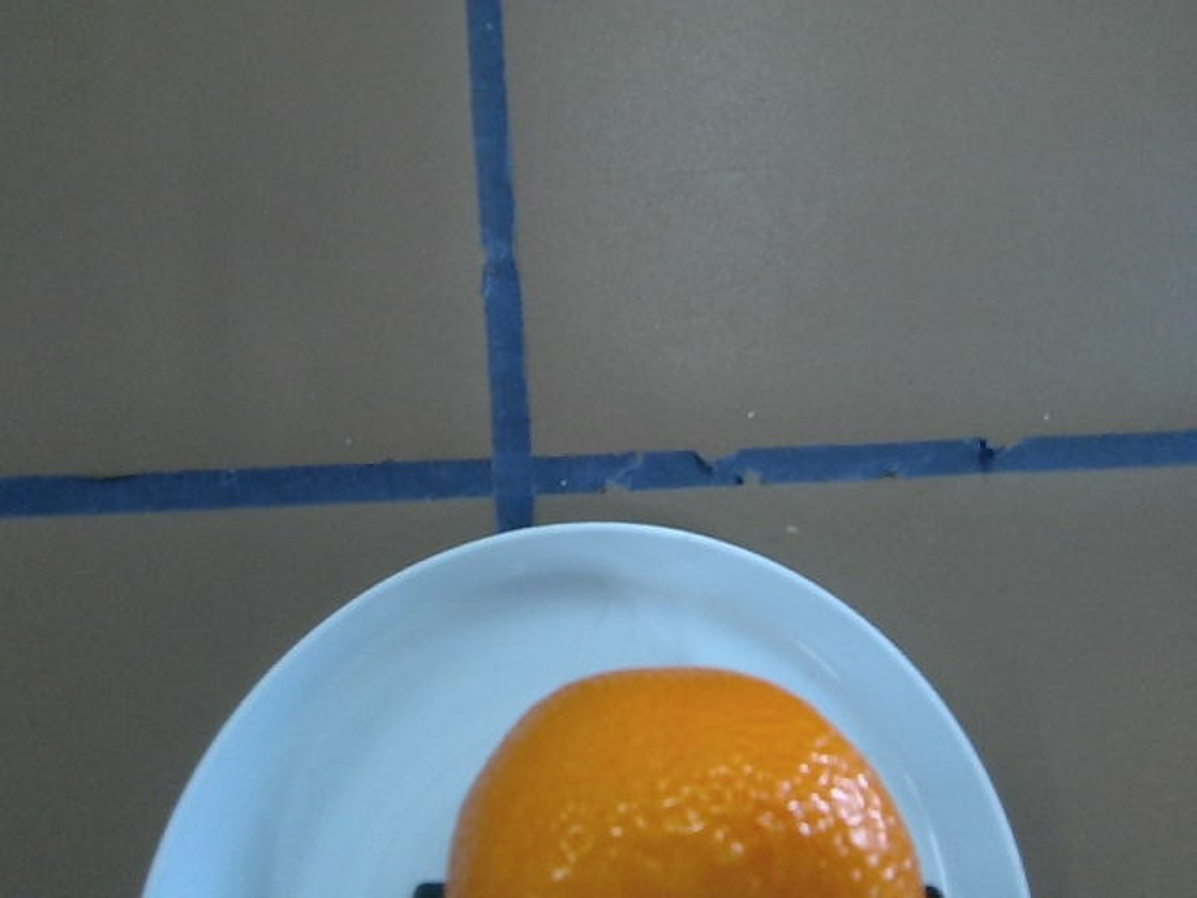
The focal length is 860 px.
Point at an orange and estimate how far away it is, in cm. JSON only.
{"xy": [666, 781], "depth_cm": 14.3}
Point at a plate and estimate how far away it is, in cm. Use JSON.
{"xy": [326, 790], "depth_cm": 19.4}
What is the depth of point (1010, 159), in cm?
25.4
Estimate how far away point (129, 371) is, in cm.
21.5
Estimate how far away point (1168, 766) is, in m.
0.221
